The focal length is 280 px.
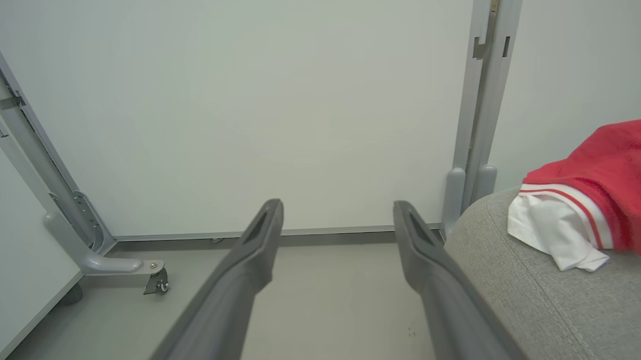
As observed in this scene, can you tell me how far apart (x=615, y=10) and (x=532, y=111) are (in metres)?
0.210

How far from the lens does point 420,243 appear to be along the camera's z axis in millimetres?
83

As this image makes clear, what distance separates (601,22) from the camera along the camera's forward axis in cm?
48.6

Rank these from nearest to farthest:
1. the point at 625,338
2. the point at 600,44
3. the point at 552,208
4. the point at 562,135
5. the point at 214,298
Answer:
the point at 214,298 < the point at 625,338 < the point at 552,208 < the point at 600,44 < the point at 562,135

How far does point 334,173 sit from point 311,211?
13.1cm

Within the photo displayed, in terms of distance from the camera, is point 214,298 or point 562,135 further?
point 562,135

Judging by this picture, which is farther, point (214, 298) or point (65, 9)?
point (65, 9)

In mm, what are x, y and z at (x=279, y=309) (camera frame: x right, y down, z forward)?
(-98, 312, 643)

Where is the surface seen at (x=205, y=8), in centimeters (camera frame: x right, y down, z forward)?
(-21.5, -32.2, 54.6)

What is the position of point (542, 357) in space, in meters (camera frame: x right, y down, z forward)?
(0.184, 0.146, 0.200)

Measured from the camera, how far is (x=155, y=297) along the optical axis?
72.7 centimetres

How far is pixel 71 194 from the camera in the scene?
0.778 meters

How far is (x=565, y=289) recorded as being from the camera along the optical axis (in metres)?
0.219

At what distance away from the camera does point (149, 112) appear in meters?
0.655

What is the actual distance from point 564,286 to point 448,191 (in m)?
0.456

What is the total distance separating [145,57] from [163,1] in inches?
4.63

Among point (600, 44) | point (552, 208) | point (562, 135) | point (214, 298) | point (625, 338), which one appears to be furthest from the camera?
point (562, 135)

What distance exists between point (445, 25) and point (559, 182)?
15.23 inches

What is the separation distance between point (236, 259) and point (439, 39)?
595 mm

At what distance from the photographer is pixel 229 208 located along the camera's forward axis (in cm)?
76.0

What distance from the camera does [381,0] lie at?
0.518 metres

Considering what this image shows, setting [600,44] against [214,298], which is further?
[600,44]

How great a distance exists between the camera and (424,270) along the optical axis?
0.077 meters
